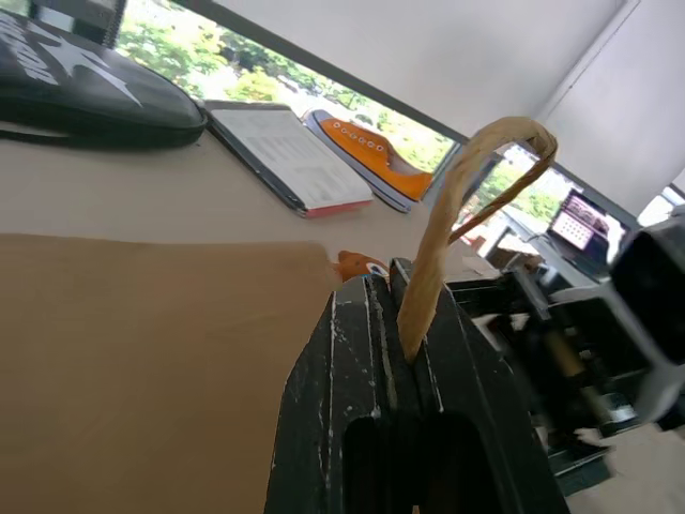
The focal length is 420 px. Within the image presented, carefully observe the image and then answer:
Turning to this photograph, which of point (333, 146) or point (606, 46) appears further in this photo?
point (606, 46)

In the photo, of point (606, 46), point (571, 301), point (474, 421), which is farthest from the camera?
point (606, 46)

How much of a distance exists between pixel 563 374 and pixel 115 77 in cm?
49.6

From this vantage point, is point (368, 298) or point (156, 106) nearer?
point (368, 298)

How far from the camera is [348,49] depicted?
849mm

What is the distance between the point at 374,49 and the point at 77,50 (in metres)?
0.593

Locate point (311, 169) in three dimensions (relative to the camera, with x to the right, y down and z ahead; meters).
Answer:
(-0.041, -0.118, 0.570)

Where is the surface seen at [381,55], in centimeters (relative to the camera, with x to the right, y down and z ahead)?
(8.2, -42.9, 89.2)

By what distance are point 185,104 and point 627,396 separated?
513 millimetres

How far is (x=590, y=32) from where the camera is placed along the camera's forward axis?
45.74 inches

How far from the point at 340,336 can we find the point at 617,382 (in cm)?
15.8

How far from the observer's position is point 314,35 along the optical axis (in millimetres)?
797

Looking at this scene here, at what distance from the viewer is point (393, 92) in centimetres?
96.3

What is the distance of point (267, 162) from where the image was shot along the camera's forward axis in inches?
20.66

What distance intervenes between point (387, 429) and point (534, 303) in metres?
0.157

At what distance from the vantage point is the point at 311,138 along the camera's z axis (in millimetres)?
640

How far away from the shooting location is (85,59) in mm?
439

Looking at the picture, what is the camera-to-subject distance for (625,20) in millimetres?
1183

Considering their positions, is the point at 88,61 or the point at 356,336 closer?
the point at 356,336

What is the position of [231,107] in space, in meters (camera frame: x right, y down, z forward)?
(-0.152, -0.206, 0.578)

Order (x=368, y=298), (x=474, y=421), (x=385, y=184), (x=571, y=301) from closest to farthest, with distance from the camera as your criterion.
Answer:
1. (x=474, y=421)
2. (x=368, y=298)
3. (x=571, y=301)
4. (x=385, y=184)

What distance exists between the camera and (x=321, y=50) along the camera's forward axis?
824mm

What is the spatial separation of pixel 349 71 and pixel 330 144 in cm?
24.4
